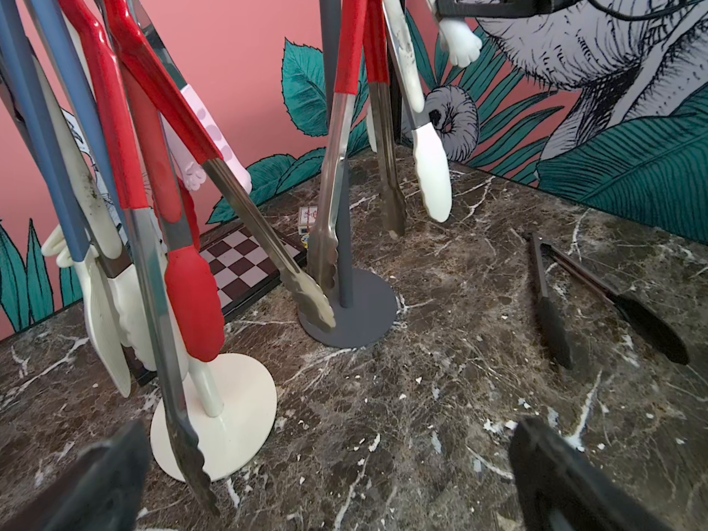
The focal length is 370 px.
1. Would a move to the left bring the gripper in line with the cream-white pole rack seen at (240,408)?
Yep
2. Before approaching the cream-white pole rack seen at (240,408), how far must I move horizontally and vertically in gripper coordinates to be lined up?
Left by 9.5 centimeters / down by 27.3 centimeters
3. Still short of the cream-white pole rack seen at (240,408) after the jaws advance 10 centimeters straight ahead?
Yep
